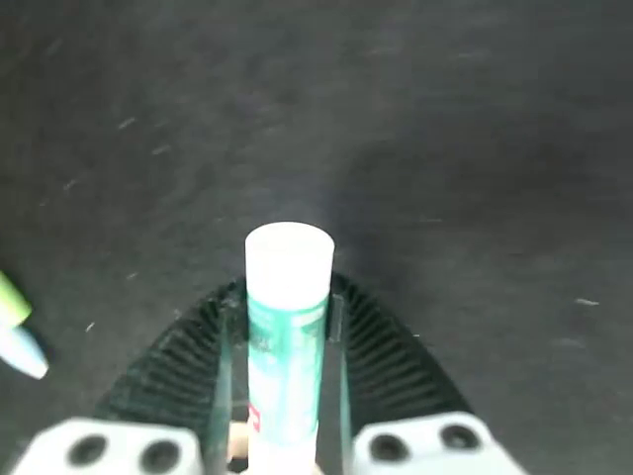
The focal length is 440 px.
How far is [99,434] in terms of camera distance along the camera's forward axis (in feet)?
0.246

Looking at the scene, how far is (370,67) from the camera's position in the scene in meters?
0.115

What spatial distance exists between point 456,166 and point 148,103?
0.089 meters

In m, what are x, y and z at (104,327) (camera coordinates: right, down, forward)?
(-0.088, 0.035, 0.178)

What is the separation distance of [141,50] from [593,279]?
15.2 centimetres

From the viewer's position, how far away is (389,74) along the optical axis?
0.379 feet

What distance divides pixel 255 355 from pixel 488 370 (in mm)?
95

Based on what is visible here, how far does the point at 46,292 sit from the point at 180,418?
4.63 inches

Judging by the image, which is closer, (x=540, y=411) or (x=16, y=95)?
(x=16, y=95)

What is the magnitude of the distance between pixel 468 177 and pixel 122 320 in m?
0.138

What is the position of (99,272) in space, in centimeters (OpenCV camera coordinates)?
(-8.2, 1.3, 16.2)

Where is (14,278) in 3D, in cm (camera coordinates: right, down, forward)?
(-11.7, 1.5, 16.7)

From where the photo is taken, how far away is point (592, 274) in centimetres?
14.4

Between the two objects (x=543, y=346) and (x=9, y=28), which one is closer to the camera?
(x=9, y=28)

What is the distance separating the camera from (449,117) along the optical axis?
12.0cm

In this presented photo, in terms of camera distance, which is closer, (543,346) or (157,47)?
(157,47)

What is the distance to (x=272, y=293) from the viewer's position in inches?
4.59

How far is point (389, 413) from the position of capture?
0.086 m

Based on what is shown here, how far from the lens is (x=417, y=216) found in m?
0.138

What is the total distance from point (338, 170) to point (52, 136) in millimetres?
86

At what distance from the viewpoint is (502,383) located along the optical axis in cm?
17.5
